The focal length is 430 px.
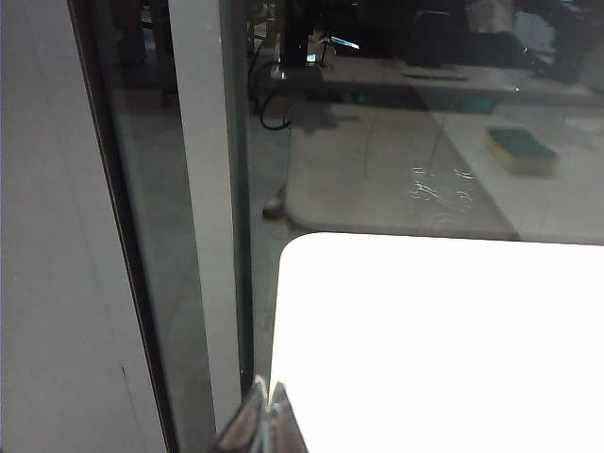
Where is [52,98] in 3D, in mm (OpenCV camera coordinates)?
(-206, -103, 344)

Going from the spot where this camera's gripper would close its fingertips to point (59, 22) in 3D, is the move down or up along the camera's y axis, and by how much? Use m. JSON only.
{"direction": "up", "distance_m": 0.188}

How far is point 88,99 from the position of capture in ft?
1.142

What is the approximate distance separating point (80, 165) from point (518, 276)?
41.6 centimetres

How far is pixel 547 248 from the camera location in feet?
1.496

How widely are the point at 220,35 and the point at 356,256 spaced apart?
230 mm

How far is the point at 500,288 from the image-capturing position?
0.401 metres

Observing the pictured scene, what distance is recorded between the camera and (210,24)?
0.299 m

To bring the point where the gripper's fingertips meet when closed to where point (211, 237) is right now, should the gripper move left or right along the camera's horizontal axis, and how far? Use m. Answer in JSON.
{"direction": "left", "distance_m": 0.081}

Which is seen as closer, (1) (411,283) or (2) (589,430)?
(2) (589,430)

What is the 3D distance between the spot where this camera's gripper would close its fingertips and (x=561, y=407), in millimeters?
288

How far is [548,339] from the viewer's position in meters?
0.352

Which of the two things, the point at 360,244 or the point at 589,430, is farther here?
the point at 360,244

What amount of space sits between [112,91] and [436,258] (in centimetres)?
33.4

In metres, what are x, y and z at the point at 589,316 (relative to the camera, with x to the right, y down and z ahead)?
(0.241, 0.077, 0.372)

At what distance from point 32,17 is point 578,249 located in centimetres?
54.3

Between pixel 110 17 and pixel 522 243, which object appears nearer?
pixel 110 17

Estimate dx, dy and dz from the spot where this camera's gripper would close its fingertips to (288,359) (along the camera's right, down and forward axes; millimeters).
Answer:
(-7, 61, 227)

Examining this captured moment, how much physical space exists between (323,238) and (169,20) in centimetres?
24.2

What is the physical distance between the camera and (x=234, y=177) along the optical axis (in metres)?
0.379

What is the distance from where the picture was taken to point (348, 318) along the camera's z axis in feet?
1.175

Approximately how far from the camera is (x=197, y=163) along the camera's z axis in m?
0.355

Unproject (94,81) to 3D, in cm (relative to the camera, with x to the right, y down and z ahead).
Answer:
(-17.5, -11.9, 35.0)

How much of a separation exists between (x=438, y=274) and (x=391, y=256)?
4.8cm

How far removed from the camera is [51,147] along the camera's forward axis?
1.199ft
